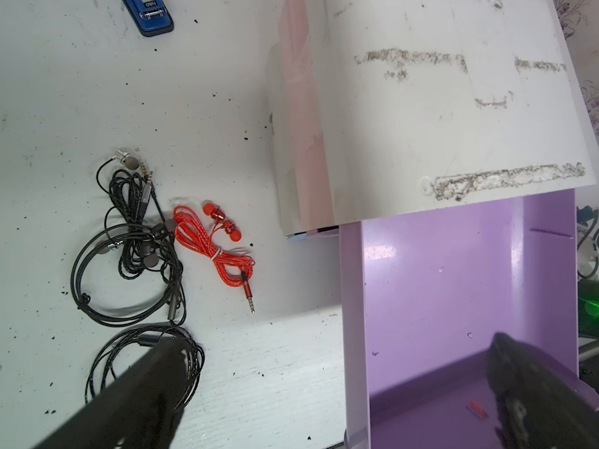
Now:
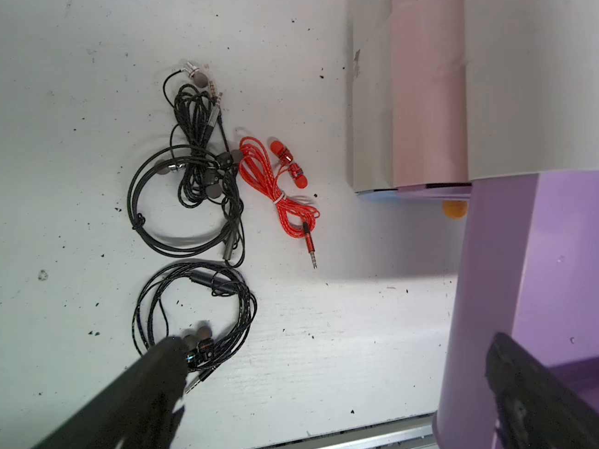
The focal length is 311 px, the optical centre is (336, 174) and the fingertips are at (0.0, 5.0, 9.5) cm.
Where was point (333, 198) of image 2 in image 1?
[268, 244]
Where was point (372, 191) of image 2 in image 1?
[294, 235]
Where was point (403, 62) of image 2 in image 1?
[294, 128]
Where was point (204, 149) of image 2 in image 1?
[140, 224]
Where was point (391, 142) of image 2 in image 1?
[300, 193]
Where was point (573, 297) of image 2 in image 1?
[462, 298]
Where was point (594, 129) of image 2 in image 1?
[383, 186]
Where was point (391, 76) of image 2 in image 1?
[291, 138]
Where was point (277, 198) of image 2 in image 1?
[214, 255]
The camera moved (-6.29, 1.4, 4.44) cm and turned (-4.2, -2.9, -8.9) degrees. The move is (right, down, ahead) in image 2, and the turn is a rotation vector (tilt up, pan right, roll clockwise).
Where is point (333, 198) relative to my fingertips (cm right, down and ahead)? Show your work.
Match in image 1: (268, 244)
Lens distortion: small
With the camera's turn undone = (268, 244) rotated by (4.2, 2.9, 8.9) degrees = (277, 210)
Disparity in x = 277 - 333 = -56 px
Pixels from centre = 277 - 336 = -59 px
Depth = (focal length * move right - pixels from centre * move ahead) / disparity = (311 * (-6.29) - (-59) * 4.44) / (-56) = (-1956.19 - (-261.96)) / (-56) = -1694.23 / (-56) = 30.3 cm
Right of the camera = (x - centre x) * depth / focal length = (333 - 336) * 30.3 / 311 = -0.3 cm
Down from the camera = (y - centre y) * depth / focal length = (198 - 174) * 30.3 / 311 = 2.3 cm
Offset = (right, down, depth) - fingertips = (-0.3, 2.3, 30.3) - (0.0, 5.0, 9.5) = (-0.3, -2.7, 20.8) cm
Would closing now pinch that exact spot? no
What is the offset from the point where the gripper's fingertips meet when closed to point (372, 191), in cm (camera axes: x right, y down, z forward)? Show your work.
Match in image 1: (294, 235)
Lens distortion: small
With the camera's turn undone = (294, 235) rotated by (4.2, 2.9, 8.9) degrees = (303, 206)
Disparity in x = 303 - 372 = -69 px
Pixels from centre = 303 - 336 = -33 px
Depth = (focal length * move right - pixels from centre * move ahead) / disparity = (311 * (-6.29) - (-33) * 4.44) / (-69) = (-1956.19 - (-146.52)) / (-69) = -1809.67 / (-69) = 26.2 cm
Right of the camera = (x - centre x) * depth / focal length = (372 - 336) * 26.2 / 311 = 3.0 cm
Down from the camera = (y - centre y) * depth / focal length = (191 - 174) * 26.2 / 311 = 1.4 cm
Offset = (right, down, depth) - fingertips = (3.0, 1.4, 26.2) - (0.0, 5.0, 9.5) = (3.0, -3.6, 16.7) cm
Would closing now pinch that exact spot? no
